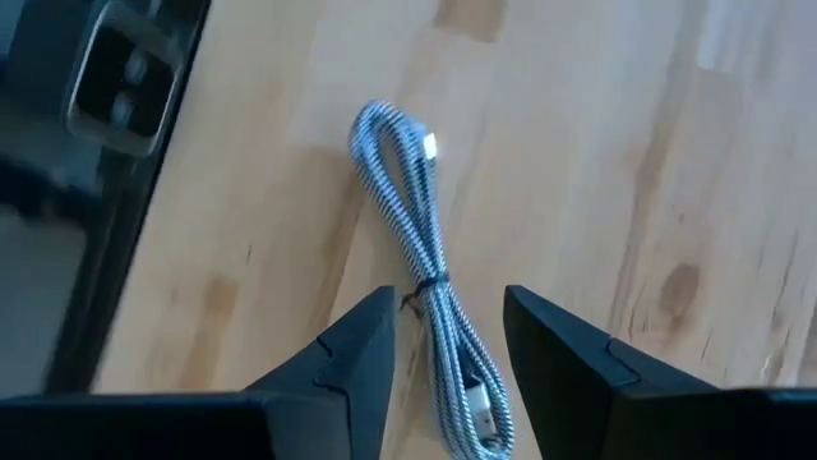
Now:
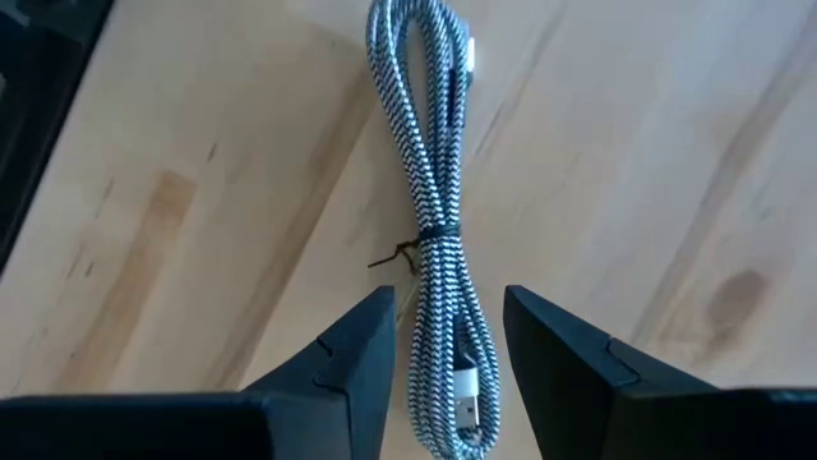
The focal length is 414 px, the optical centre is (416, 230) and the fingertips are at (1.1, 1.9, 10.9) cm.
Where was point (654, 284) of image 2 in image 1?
[611, 288]
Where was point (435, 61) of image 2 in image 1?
[405, 157]
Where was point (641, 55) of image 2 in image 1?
[556, 120]
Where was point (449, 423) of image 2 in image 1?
[471, 433]
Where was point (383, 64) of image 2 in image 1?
[364, 166]
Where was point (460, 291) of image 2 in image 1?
[458, 324]
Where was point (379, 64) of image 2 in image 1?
[362, 167]
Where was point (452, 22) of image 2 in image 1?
[413, 126]
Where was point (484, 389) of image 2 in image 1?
[494, 402]
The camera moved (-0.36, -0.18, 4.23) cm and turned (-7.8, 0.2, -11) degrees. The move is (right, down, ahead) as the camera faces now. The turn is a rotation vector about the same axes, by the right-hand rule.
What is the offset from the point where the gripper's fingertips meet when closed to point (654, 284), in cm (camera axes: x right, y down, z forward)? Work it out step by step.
In image 1: (611, 288)
Lens distortion: small
Without the rotation = (611, 288) rotated by (7.8, -0.2, 11) degrees = (597, 267)
Parallax in x = 597 - 654 = -57 px
Pixels from centre = 597 - 416 = 181 px
Depth = (focal length × move right - pixels from centre × move ahead) / parallax = (414 × (-0.36) - 181 × 4.23) / (-57) = (-149.04 - 765.63) / (-57) = -914.67 / (-57) = 16.0 cm
Right of the camera = (x - centre x) × depth / focal length = (654 - 416) × 16.0 / 414 = 9.2 cm
Down from the camera = (y - centre y) × depth / focal length = (284 - 230) × 16.0 / 414 = 2.1 cm
From the fingertips = (right, down, depth) - fingertips = (9.2, 2.1, 16.0) - (1.1, 1.9, 10.9) = (8.1, 0.2, 5.1) cm
If I closed now, would that point be between the fingertips? no
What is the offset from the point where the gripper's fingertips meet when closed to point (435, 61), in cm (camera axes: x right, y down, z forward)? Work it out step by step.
In image 1: (405, 157)
Lens distortion: small
Without the rotation = (405, 157) rotated by (7.8, -0.2, 11) degrees = (423, 96)
Parallax in y = 96 - 61 = 35 px
Pixels from centre = 96 - 230 = -134 px
Depth = (focal length × move down - pixels from centre × move ahead) / parallax = (414 × (-0.18) - (-134) × 4.23) / 35 = (-74.52 - (-566.82)) / 35 = 492.3 / 35 = 14.1 cm
Right of the camera = (x - centre x) × depth / focal length = (435 - 416) × 14.1 / 414 = 0.6 cm
Down from the camera = (y - centre y) × depth / focal length = (61 - 230) × 14.1 / 414 = -5.8 cm
From the fingertips = (right, down, depth) - fingertips = (0.6, -5.8, 14.1) - (1.1, 1.9, 10.9) = (-0.5, -7.7, 3.2) cm
If I closed now, would that point be between the fingertips? no
